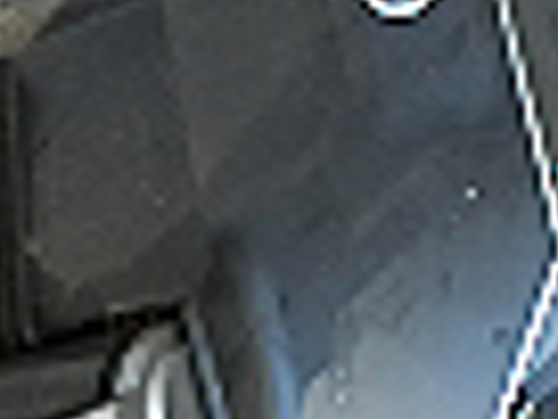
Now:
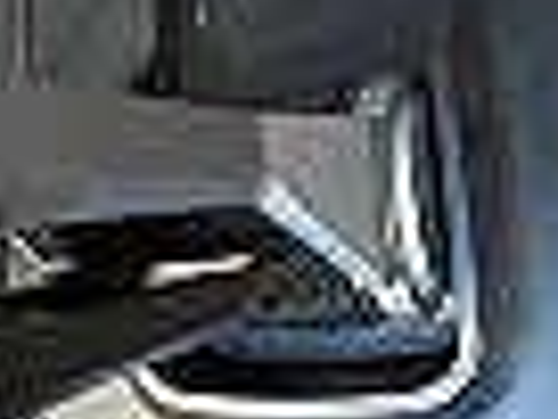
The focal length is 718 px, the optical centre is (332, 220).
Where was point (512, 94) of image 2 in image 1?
[269, 318]
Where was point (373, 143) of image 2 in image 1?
out of view
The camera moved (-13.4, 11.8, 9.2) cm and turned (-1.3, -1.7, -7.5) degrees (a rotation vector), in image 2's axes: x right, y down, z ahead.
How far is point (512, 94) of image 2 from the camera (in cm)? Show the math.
In image 1: (269, 318)
Lens distortion: small
Without the rotation = (269, 318) rotated by (1.3, 1.7, 7.5) degrees = (279, 294)
Disparity in x = 279 - 512 = -233 px
Pixels from centre = 279 - 332 = -53 px
Depth = (focal length * move right - pixels from centre * move ahead) / disparity = (718 * (-13.4) - (-53) * 9.2) / (-233) = (-9621.2 - (-487.6)) / (-233) = -9133.6 / (-233) = 39.2 cm
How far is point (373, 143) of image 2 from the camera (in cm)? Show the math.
In image 1: out of view, so can't triangulate
Depth by eye ~ 31.2 cm
